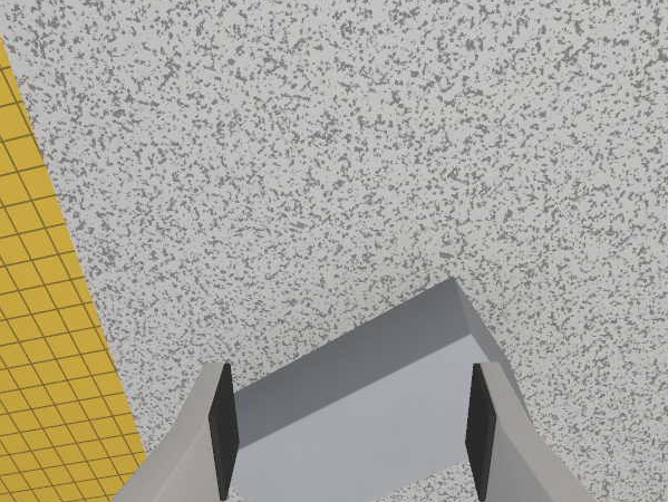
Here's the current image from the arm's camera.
(1) What depth would a depth sensor at the camera report for the block @ (365, 408), in millimetres? Use a full sentence.
Solution: From the lens, the block @ (365, 408) is about 176 millimeters away.
(2) How far into the scene is the spot at (415, 484), counting from the camera, in millimetres? Use a full sentence.
Solution: From the viewpoint of this photo, the spot at (415, 484) is 237 millimeters away.
(3) Tell me the distance between the block @ (365, 408) and the spot at (473, 488). Use millimetres. Use a full sentence.
Solution: The distance from the block @ (365, 408) to the spot at (473, 488) is 90 millimeters.
(4) From where this photo was taken, how far away is the spot at (473, 488), in millimetres? Use a full sentence.
Solution: Measured from the camera, the spot at (473, 488) is 236 millimeters away.
(5) What's the range from the camera to the spot at (21, 86), in millimetres? Use a full sentence.
Solution: The spot at (21, 86) lies at roughly 172 millimeters from the camera.
